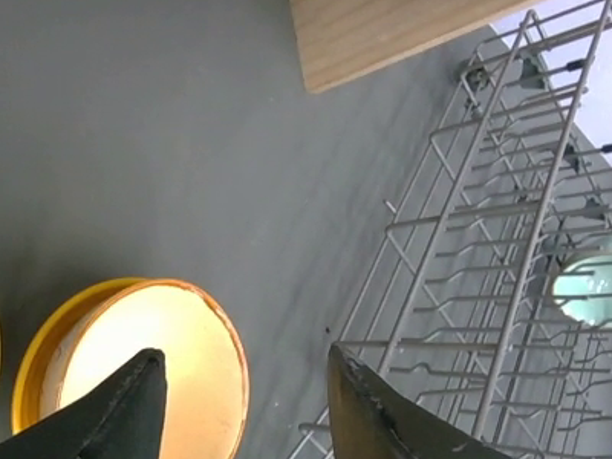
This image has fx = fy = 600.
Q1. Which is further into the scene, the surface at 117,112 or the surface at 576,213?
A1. The surface at 576,213

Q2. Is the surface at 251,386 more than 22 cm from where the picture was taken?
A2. Yes

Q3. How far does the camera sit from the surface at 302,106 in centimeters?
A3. 47.7 cm

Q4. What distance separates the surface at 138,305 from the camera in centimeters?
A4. 26.8 cm

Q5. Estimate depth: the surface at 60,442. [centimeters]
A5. 8.2 cm

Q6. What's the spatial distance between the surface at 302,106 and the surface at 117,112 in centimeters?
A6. 16.4 cm

